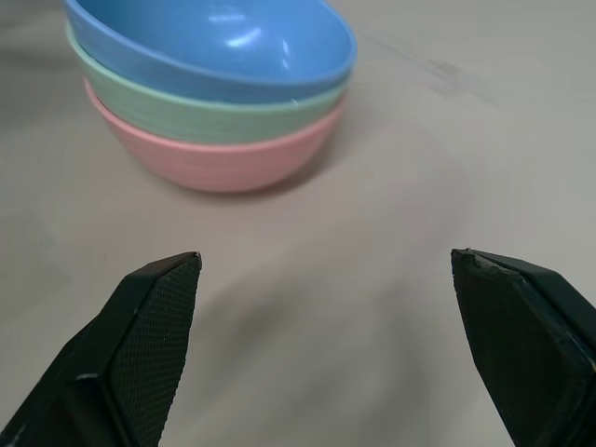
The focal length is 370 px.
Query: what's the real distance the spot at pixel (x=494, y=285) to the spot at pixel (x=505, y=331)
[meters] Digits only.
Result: 0.01
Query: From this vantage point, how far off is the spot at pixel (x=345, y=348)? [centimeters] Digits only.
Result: 17
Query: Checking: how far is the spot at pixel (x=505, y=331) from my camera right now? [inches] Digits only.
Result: 3
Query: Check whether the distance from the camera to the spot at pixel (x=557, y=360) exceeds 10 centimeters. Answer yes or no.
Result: no
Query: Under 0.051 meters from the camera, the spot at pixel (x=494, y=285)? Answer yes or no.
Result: no
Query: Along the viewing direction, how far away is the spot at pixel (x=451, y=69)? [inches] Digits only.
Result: 14
